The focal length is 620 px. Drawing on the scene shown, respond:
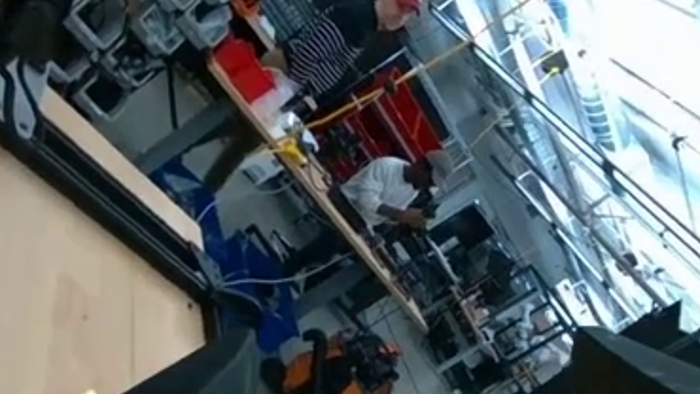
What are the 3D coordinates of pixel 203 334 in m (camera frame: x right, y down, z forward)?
(-0.173, 0.162, 0.712)

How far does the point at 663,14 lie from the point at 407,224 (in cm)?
237.3

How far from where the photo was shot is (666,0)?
4.059 meters

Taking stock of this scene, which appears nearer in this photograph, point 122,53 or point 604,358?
point 604,358

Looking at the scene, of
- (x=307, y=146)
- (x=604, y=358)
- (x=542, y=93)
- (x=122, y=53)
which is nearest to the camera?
(x=604, y=358)

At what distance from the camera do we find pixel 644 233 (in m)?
4.726

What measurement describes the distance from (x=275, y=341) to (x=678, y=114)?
3.321 metres

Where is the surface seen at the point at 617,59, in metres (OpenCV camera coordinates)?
(2.075, -1.056, 4.823)

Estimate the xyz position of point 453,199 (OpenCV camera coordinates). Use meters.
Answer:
(0.834, 0.031, 4.982)

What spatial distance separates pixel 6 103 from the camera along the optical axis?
0.570 metres

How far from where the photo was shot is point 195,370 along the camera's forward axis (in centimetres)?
8.4

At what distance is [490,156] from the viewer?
499.2cm

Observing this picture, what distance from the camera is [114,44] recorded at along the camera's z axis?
205.8 centimetres

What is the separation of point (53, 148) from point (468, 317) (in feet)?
13.734

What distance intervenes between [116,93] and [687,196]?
4.178 metres

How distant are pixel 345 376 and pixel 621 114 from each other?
345.3 cm

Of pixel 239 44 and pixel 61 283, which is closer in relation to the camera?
pixel 61 283

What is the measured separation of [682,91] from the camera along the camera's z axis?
4306 mm

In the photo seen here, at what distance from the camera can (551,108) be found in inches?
194.49

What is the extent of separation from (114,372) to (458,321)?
4.260 metres

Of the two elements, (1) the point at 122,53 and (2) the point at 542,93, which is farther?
(2) the point at 542,93

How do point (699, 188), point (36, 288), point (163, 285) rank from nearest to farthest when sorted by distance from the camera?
1. point (36, 288)
2. point (163, 285)
3. point (699, 188)

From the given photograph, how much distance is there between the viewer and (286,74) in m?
2.479
